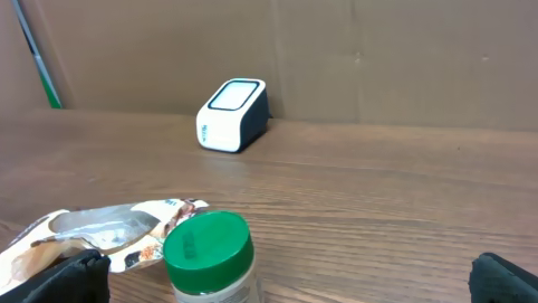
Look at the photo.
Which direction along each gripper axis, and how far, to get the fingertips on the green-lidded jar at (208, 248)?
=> Left: 6.7 centimeters, down: 11.2 centimeters, forward: 13.4 centimeters
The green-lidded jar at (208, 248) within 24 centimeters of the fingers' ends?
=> Yes
